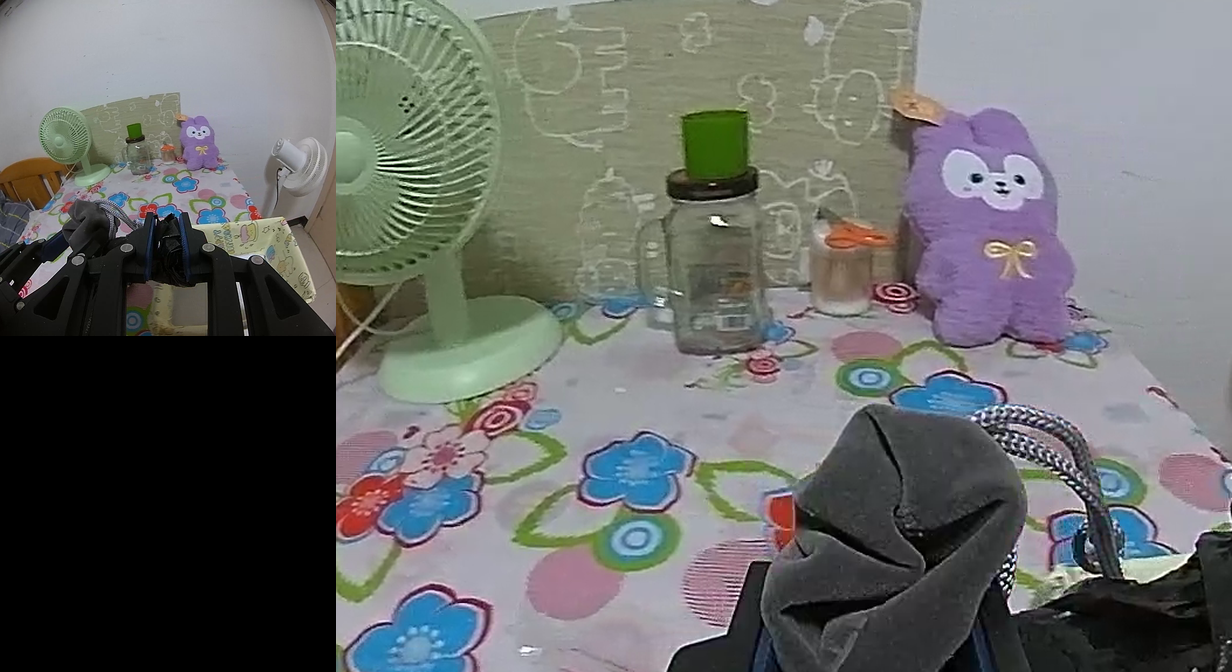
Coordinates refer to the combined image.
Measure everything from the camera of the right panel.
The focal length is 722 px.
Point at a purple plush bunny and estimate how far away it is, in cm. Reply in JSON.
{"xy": [993, 232], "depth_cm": 56.5}
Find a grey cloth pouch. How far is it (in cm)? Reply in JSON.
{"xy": [894, 576], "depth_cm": 10.1}
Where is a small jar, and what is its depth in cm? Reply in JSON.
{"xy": [841, 267], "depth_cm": 60.6}
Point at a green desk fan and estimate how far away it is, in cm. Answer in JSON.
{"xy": [374, 179], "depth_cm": 36.4}
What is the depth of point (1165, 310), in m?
0.78
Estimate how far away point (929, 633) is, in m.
0.10
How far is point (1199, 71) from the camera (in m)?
0.64
